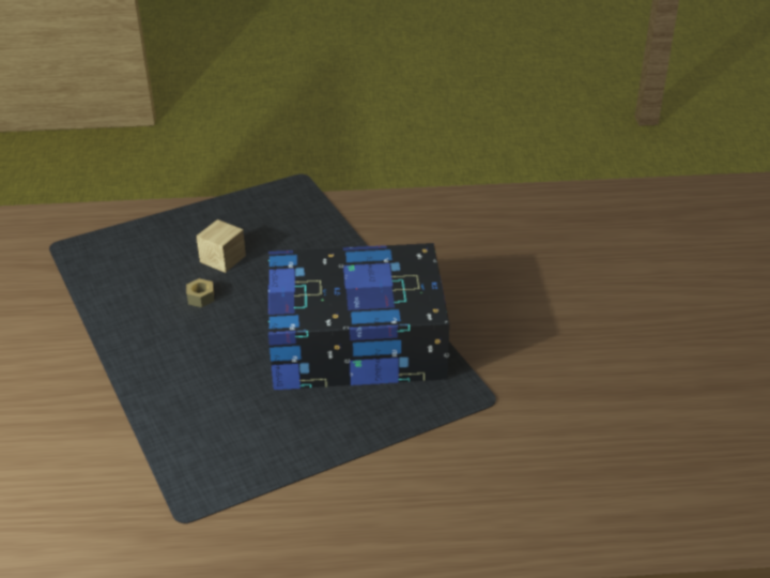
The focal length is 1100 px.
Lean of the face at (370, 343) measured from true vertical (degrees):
0 deg
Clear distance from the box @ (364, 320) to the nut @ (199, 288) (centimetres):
6.0 centimetres
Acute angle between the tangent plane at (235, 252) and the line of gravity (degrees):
0 deg
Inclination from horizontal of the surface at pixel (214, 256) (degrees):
90 deg
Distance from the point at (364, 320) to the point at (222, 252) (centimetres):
21.9 centimetres
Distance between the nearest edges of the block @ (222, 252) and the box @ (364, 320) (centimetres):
7.7 centimetres
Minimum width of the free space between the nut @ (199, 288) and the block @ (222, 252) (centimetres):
3.3 centimetres
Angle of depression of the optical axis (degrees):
39 deg
